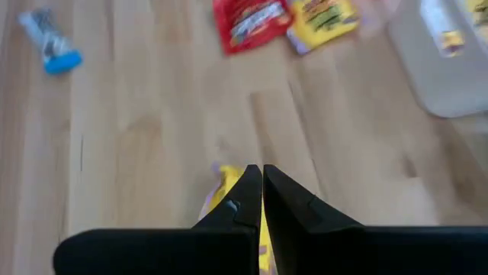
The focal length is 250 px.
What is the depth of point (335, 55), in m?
0.258
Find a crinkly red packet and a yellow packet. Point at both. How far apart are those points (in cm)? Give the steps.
Crinkly red packet: at (253, 20), depth ≈ 25.6 cm
Yellow packet: at (325, 17), depth ≈ 25.5 cm
Offset across the image ≈ 7.5 cm
Depth offset = 25.6 − 25.5 = 0.1 cm
Straight-line distance = √(offset across the image² + depth offset²) = √(7.5² + 0.1²) = 7.5 cm
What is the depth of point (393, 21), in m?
0.252
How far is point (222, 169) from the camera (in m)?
0.217
